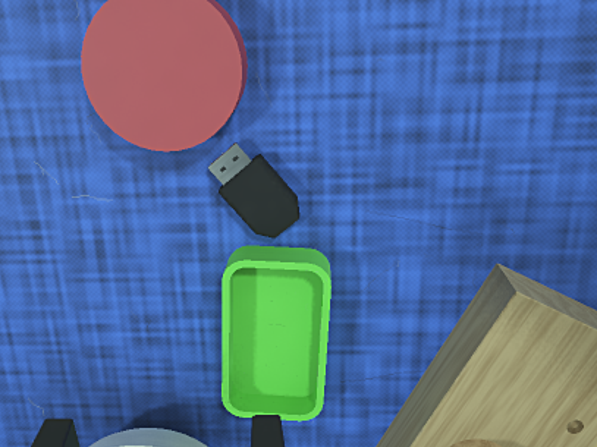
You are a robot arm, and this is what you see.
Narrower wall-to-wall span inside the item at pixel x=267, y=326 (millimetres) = 35
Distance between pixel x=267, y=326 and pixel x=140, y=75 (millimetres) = 109
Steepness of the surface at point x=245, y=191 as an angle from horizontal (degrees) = 0
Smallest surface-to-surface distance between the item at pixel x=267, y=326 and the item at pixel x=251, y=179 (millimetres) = 6
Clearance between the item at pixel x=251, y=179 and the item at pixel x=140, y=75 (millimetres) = 8
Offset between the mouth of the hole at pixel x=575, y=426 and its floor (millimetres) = 3
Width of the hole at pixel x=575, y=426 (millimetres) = 6
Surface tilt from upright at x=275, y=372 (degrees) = 90
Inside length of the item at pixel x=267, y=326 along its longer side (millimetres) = 63
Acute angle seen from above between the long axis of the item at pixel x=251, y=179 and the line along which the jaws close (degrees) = 51
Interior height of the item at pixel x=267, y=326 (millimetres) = 13
